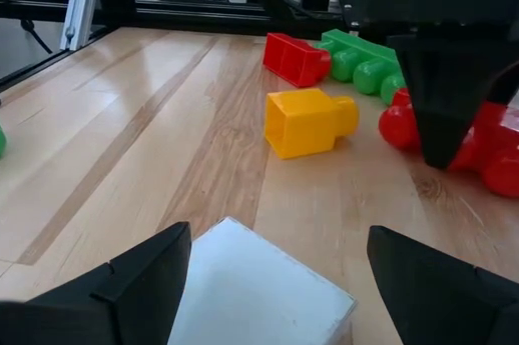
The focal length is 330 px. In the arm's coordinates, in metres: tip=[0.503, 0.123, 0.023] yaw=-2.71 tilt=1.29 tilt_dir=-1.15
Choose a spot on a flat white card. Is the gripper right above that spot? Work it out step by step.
Flat white card: at (249, 290)
Where the gripper would land: (279, 267)
Gap right in the image ≈ -0.011 m
Gap up in the image ≈ -0.009 m
Image right, in the arm's axes = (cos(yaw), sin(yaw)) = (cos(-2.71), sin(-2.71)) = (-0.908, -0.418)
Image up, in the arm's axes = (-sin(yaw), cos(yaw)) = (0.418, -0.908)
Move = gap right · image right + gap up · image up = -0.011 · (-0.908, -0.418) + (-0.009) · (0.418, -0.908) = (0.006, 0.013) m
Target = tip + move = (0.503, 0.123) + (0.006, 0.013) = (0.509, 0.136) m
Distance to move = √(0.006² + 0.013²) = 0.014 m
Lined up (within 0.02 m)? 0.014 < 0.02, so yes
